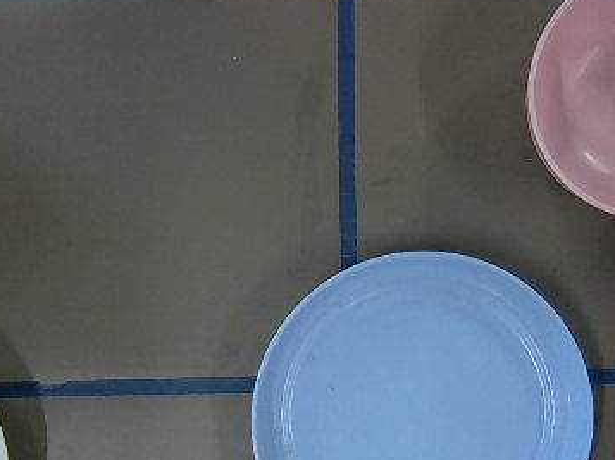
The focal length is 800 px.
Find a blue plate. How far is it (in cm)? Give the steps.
Pixel: (421, 409)
Opposite edges: (252, 419), (591, 419)
Size in the image = 591 − 252 = 339 px
Physical size ≈ 20.3 cm
Distance = focal length × physical size ÷ size in the image = 800 × 20.3 ÷ 339 = 47.9 cm
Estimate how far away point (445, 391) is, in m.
0.491
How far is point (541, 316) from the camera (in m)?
0.475
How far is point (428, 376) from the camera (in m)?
0.490
